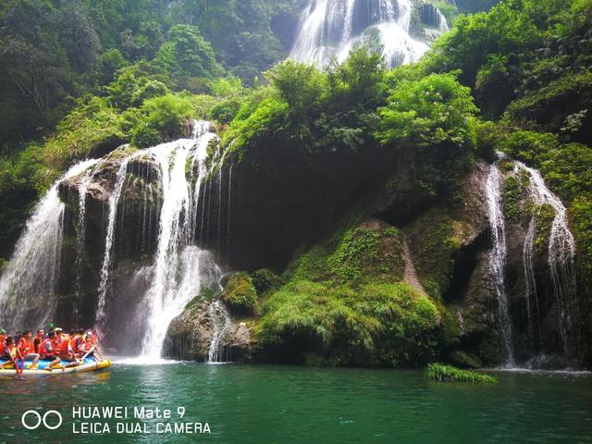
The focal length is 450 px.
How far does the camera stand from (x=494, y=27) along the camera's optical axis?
1938cm

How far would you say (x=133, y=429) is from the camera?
236 inches

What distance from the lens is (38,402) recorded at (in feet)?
24.5

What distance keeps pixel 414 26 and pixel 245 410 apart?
36365mm

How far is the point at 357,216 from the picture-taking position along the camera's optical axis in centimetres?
1669

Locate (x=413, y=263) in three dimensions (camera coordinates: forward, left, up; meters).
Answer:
(14.61, -3.82, -1.33)

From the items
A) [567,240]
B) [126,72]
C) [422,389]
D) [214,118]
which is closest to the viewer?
[422,389]

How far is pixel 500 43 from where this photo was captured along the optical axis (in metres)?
19.3

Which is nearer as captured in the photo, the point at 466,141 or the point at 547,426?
the point at 547,426

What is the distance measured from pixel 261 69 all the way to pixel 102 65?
14766mm

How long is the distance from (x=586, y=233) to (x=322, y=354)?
25.8 ft

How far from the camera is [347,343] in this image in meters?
12.6

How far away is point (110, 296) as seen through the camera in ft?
57.9

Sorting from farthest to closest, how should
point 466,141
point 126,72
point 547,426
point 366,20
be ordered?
1. point 366,20
2. point 126,72
3. point 466,141
4. point 547,426

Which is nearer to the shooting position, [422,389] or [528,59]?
[422,389]

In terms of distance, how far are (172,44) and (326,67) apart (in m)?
24.6

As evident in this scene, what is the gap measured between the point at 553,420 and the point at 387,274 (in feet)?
25.9

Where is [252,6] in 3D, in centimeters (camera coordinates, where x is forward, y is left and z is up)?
(4519, 430, 2152)

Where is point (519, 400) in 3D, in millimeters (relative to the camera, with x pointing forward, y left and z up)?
(7652, -3786, -3033)

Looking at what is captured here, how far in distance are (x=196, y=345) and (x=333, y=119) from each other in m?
9.32

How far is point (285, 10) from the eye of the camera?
152 ft

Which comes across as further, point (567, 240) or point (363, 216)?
point (363, 216)

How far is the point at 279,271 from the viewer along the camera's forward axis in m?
18.8
